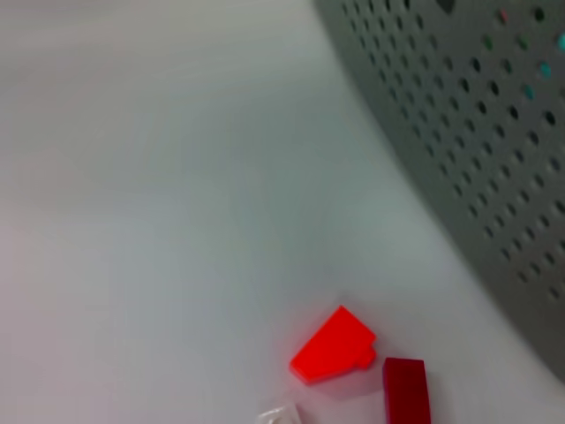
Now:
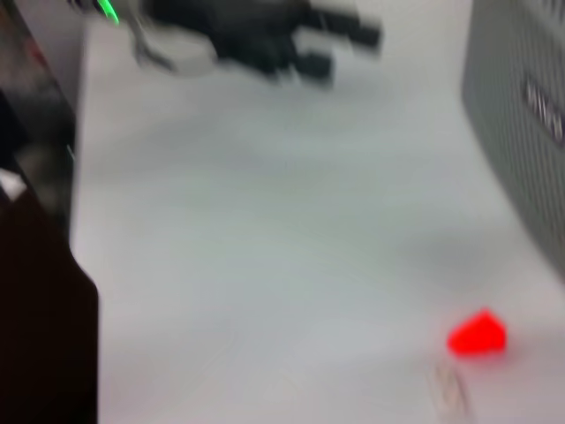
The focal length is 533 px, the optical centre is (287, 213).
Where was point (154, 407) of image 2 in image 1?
out of view
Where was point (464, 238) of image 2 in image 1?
[305, 191]
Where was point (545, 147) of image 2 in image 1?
[415, 43]
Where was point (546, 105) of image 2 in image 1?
out of view
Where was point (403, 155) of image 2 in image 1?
[209, 62]
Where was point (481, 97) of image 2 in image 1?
out of view
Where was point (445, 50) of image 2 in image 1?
out of view
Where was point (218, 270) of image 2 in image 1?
out of view
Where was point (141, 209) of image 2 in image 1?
out of view
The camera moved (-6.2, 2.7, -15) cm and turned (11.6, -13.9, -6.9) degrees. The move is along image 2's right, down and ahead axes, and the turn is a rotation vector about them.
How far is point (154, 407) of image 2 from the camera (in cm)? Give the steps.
Match in image 1: out of view, so can't triangulate
Depth ≈ 34.5 cm
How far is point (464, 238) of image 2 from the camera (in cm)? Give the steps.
Match in image 1: (305, 191)
Lens distortion: small
Without the rotation = (305, 191) rotated by (-11.6, 13.9, 6.9) degrees = (435, 312)
Shift in y = 312 - 238 = 74 px
Pixels from centre = 312 - 213 = 99 px
Depth = (focal length * move down - pixels from centre * move ahead) / shift = (533 * 2.7 - 99 * (-15)) / 74 = (1439.1 - (-1485)) / 74 = 2924.1 / 74 = 39.5 cm
